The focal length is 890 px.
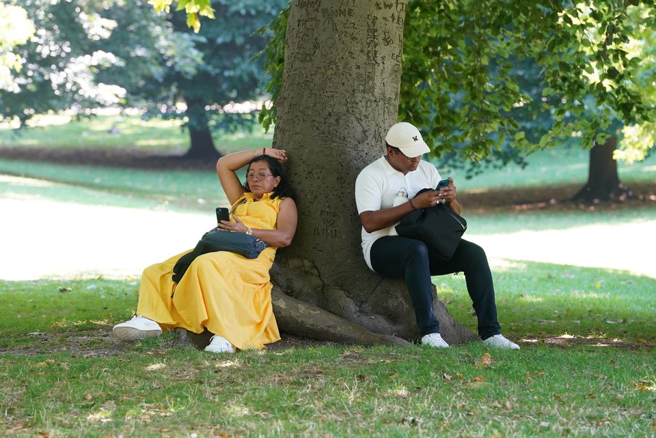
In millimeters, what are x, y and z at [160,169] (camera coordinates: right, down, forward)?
(-7083, -2092, 37438)

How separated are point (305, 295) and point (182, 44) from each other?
1023 inches

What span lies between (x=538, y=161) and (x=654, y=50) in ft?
60.3

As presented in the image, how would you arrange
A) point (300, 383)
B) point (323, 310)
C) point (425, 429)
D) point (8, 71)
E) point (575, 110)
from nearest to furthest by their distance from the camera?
point (425, 429), point (300, 383), point (323, 310), point (575, 110), point (8, 71)

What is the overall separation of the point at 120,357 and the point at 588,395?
127 inches

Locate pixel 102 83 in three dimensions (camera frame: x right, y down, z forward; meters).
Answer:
(-8.20, -4.94, 32.31)

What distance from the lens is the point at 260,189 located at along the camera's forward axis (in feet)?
24.1

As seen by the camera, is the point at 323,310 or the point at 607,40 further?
the point at 607,40

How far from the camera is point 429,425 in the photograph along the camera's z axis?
455 centimetres

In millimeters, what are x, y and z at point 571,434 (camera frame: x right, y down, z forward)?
(1224, 1084, 4457)

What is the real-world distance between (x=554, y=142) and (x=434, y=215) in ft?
17.6

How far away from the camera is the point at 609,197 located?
28.6 meters

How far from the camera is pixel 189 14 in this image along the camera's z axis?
10672 millimetres

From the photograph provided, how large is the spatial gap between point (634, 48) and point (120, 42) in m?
19.3

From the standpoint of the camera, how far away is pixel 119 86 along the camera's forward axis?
33219 mm

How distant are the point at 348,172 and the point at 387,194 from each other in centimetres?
49

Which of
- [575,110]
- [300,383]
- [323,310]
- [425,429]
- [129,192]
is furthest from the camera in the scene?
[129,192]

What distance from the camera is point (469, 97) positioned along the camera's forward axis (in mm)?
11203

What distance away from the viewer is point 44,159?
38.4 m

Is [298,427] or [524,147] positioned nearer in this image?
[298,427]

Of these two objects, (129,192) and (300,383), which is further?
(129,192)

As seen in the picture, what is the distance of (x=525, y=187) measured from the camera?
32.8 meters

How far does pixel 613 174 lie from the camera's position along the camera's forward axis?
2892 centimetres
